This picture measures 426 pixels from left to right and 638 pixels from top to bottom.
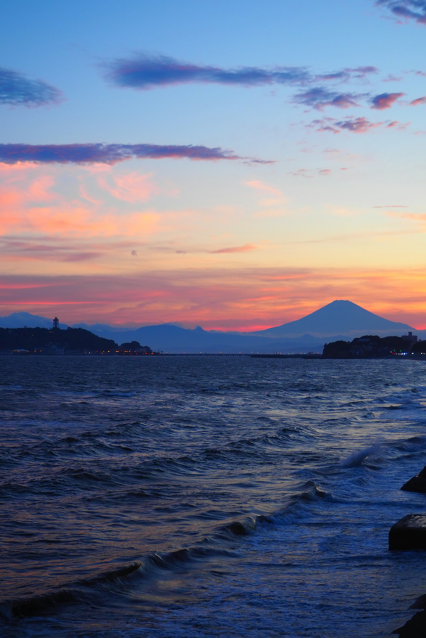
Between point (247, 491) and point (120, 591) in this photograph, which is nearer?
point (120, 591)

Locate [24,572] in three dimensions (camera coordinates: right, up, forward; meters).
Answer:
(-2.97, -3.99, 9.40)

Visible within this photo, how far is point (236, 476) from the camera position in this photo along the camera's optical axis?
1824 centimetres

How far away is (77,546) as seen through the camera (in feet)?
35.5

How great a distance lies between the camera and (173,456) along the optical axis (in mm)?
21901

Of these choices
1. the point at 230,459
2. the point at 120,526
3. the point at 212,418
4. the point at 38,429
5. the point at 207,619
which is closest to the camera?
the point at 207,619

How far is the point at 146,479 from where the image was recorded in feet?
58.7

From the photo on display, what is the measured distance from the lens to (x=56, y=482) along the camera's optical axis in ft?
55.9

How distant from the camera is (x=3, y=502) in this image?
14568mm

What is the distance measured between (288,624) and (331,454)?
15.9 m

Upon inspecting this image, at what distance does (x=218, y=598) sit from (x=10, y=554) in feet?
13.7

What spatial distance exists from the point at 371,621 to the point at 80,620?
3.57 metres

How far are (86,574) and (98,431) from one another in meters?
20.9

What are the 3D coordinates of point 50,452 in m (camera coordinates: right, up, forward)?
(-6.07, -5.00, 22.26)

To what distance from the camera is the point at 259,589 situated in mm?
8573

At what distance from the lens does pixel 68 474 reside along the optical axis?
18227 millimetres

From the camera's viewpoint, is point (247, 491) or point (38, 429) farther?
point (38, 429)

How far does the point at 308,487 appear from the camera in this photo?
15933mm

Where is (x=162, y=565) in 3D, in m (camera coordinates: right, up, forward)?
(-0.82, -3.99, 9.72)

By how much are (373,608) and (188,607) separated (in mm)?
2370

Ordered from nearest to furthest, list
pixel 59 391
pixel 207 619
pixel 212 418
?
pixel 207 619 → pixel 212 418 → pixel 59 391

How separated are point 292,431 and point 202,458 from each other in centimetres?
913

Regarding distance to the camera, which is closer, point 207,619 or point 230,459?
point 207,619
